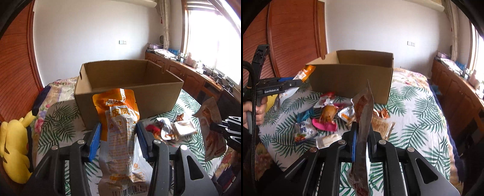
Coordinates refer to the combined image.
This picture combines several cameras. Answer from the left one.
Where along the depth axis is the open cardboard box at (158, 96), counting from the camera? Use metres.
0.231
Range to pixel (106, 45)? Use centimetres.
164.9
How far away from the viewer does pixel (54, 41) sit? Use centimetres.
120.1
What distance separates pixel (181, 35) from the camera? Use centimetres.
120.4
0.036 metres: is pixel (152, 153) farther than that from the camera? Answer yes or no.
yes
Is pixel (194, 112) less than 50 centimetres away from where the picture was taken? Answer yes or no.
yes
